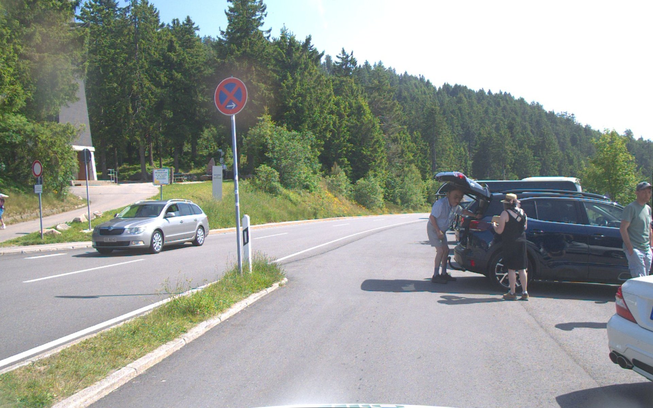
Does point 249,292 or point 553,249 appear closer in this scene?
point 249,292

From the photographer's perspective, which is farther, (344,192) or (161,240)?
(344,192)

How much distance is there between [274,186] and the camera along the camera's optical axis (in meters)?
46.8

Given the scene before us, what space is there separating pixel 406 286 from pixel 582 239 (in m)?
2.99

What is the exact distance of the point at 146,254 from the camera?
49.5 ft

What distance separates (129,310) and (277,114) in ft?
180

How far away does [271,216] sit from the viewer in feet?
135

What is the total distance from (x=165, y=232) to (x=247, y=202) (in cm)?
2412

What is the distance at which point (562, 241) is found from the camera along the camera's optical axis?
29.7 feet

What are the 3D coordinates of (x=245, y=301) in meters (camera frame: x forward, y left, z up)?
(7.75, 1.22, -1.35)

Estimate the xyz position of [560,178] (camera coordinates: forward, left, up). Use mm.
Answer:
(48170, -20037, 1847)

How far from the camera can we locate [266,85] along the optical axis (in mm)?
59434

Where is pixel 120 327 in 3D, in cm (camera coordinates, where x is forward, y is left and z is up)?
(597, 229, -132)

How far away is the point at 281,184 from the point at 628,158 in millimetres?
31557

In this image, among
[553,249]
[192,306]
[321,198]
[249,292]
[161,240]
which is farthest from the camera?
[321,198]

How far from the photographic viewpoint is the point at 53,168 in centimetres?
2985

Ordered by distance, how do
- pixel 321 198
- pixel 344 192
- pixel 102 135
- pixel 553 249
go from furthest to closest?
pixel 344 192
pixel 102 135
pixel 321 198
pixel 553 249

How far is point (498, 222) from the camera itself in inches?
343

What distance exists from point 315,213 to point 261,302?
1678 inches

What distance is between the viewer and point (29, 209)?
26957 mm

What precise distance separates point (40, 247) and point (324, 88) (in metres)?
47.8

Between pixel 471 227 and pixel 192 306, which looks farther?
pixel 471 227

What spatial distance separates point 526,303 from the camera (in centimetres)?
826
